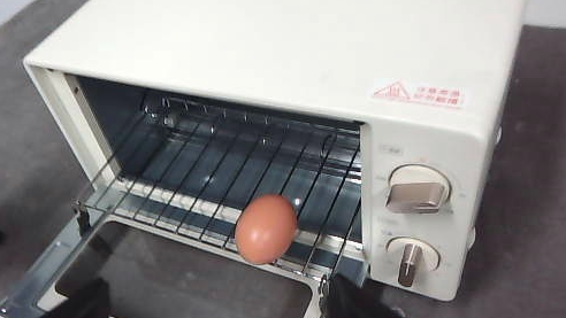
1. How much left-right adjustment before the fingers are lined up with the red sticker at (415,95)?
Approximately 11.8 centimeters right.
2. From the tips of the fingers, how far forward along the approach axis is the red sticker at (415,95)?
Roughly 20.2 centimeters ahead of the tips.
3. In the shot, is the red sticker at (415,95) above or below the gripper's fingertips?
The red sticker at (415,95) appears above the gripper's fingertips in the shot.
